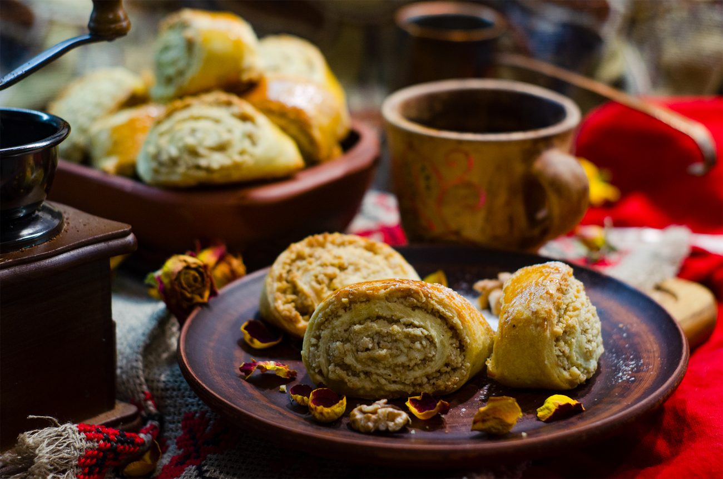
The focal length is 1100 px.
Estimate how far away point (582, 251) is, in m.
0.722
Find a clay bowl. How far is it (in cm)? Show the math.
Position in the image: (229, 204)
Edges: (50, 198), (362, 195)
Size in the image = sqrt((362 - 50)^2 + (198 - 195)^2) = 312 px
Actual size: about 17.8 cm
Depth = focal length * actual size / size in the image = 1100 * 17.8 / 312 = 62.8 cm
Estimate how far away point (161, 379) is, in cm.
54.2
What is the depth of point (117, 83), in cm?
71.5
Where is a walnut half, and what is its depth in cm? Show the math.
Position in the image: (378, 418)
Edges: (349, 418), (409, 418)
Size in the image = 409 - 349 = 60 px
Actual size: about 2.4 cm
Depth = focal length * actual size / size in the image = 1100 * 2.4 / 60 = 44.0 cm
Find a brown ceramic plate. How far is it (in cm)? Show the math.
Position in the image: (449, 438)
Edges: (185, 376), (684, 369)
Size in the image = sqrt((684 - 185)^2 + (376 - 369)^2) = 499 px
Actual size: about 21.7 cm
Depth = focal length * actual size / size in the image = 1100 * 21.7 / 499 = 47.8 cm
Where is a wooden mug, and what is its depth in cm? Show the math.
Position in the image: (484, 163)
Edges: (386, 132), (587, 193)
Size in the image = sqrt((587 - 386)^2 + (193 - 132)^2) = 210 px
Actual size: about 11.9 cm
Depth = focal length * actual size / size in the image = 1100 * 11.9 / 210 = 62.3 cm
